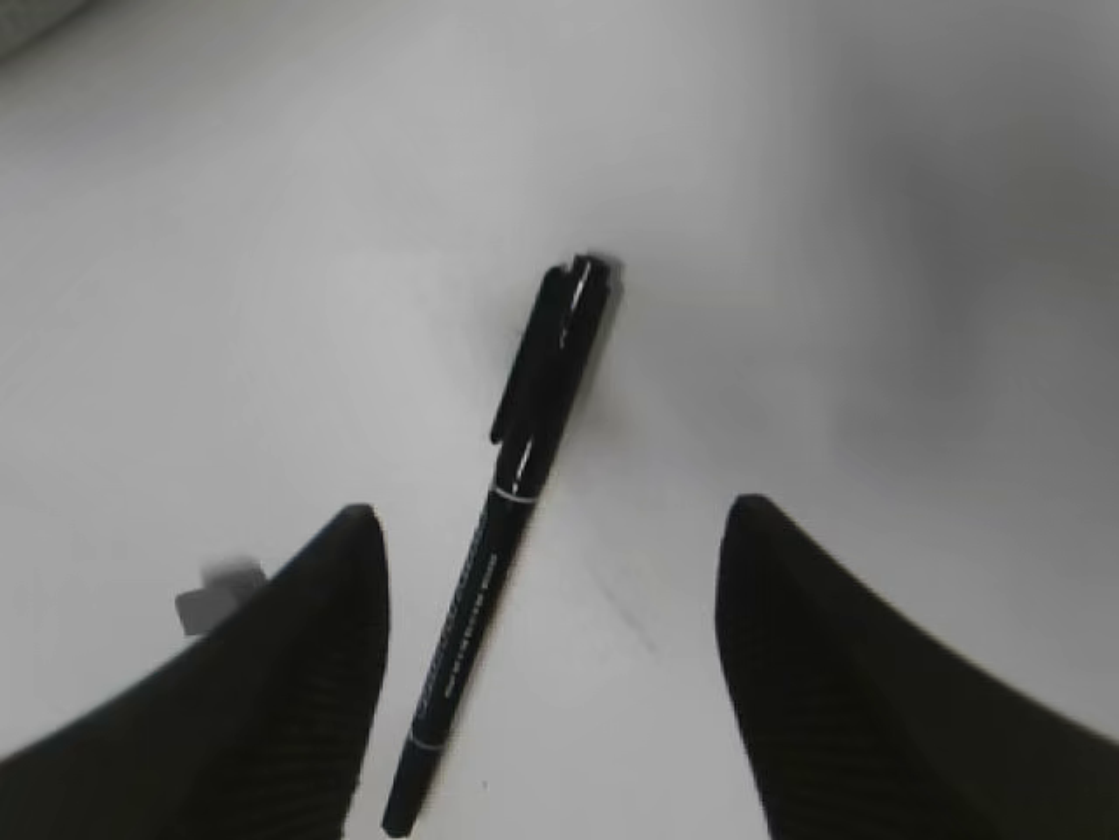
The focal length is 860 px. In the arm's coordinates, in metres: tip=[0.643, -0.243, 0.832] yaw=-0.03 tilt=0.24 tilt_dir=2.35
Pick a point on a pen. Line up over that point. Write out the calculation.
Pen: pixel (572, 296)
Spot straight below the gripper: (595, 445)
Offset right in the picture: about -0.005 m
Offset up in the picture: about 0.030 m
Picture right, in the arm's axes = (cos(yaw), sin(yaw)) = (cos(-0.03), sin(-0.03)) = (1.000, -0.030)
Picture up, in the arm's axes = (-sin(yaw), cos(yaw)) = (0.030, 1.000)
Move = offset right * picture right + offset up * picture up = -0.005 * (1.000, -0.030) + 0.030 * (0.030, 1.000) = (-0.004, 0.030) m
Target = tip + move = (0.643, -0.243) + (-0.004, 0.030) = (0.639, -0.213) m
Distance to move = sqrt((-0.004)^2 + 0.030^2) = 0.030 m
Already lined up (within 0.02 m)? 0.030 >= 0.02, so no
